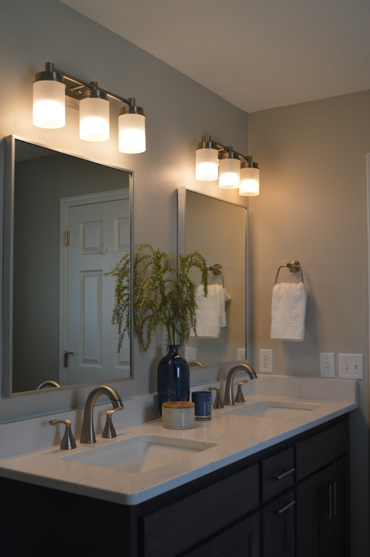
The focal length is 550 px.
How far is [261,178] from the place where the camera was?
3.00 m

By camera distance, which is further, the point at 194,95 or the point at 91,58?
the point at 194,95

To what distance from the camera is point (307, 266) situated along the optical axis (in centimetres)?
283

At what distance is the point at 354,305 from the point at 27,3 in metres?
1.92

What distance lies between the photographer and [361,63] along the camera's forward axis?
7.85ft

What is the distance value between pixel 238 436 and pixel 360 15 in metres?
1.58

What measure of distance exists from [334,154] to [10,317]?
1.87m

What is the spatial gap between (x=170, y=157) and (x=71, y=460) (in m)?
1.36

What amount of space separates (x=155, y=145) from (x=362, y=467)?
1.80 m

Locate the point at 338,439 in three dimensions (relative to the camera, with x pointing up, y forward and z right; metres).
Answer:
(-0.74, 2.50, 0.70)

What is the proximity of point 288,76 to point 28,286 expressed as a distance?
5.25 feet

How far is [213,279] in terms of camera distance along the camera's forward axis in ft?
8.77

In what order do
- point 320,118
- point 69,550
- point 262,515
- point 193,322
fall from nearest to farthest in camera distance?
point 69,550, point 262,515, point 193,322, point 320,118

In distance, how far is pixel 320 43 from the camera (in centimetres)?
222

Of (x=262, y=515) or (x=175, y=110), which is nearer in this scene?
(x=262, y=515)

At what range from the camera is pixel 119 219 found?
82.0 inches

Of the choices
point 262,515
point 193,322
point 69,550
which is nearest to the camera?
point 69,550

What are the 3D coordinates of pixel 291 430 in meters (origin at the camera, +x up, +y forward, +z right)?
(-0.55, 2.00, 0.39)

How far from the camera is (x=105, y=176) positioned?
79.7 inches

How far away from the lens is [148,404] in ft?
7.11

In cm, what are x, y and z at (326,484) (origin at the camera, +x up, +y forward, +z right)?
(-89, 236, 61)

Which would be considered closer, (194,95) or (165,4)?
(165,4)

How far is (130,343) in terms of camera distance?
2.11 meters
